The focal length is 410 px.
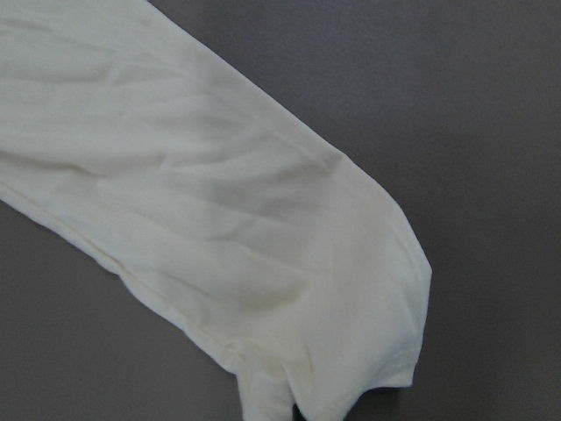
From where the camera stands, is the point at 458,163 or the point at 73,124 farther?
the point at 73,124

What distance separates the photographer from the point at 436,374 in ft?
0.627

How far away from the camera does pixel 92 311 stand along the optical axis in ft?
0.688

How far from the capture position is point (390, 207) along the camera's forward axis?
7.55 inches

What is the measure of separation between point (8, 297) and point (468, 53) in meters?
0.264

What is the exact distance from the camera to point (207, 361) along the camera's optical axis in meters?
0.203

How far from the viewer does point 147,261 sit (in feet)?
0.674

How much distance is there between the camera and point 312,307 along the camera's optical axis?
191mm

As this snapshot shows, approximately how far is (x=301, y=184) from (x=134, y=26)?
0.120m

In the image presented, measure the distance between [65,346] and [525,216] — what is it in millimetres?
238

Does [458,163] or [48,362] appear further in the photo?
[48,362]

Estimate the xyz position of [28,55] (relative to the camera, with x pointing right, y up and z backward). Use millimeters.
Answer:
(-135, 82, -216)

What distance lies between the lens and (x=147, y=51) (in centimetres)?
20.9

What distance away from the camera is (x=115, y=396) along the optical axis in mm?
208

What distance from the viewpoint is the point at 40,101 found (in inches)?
8.45

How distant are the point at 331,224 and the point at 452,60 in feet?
0.316

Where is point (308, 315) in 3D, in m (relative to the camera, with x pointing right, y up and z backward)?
(0.013, -0.050, -0.190)

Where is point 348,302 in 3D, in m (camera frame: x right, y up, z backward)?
(0.030, -0.042, -0.185)

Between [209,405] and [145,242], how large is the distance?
0.088m

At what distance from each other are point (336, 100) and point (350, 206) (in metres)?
0.052
